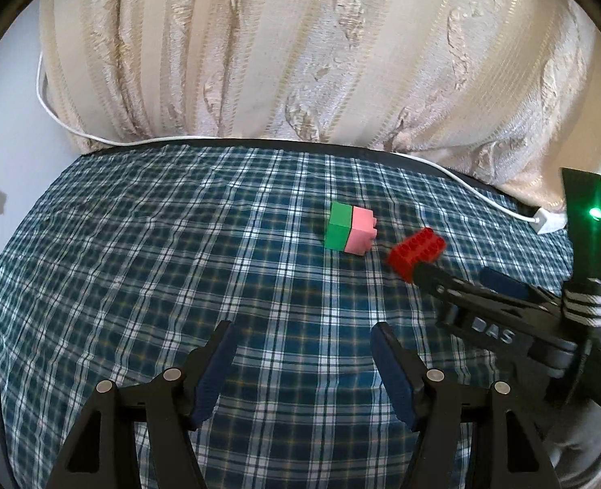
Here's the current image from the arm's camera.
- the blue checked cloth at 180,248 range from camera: 0.214 m
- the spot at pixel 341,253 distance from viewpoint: 0.226 m
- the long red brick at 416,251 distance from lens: 0.212 m
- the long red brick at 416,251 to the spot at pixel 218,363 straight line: 0.192 m
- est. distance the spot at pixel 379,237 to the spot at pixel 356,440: 0.186 m
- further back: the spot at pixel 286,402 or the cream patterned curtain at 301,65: the cream patterned curtain at 301,65
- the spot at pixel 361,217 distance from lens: 0.217 m
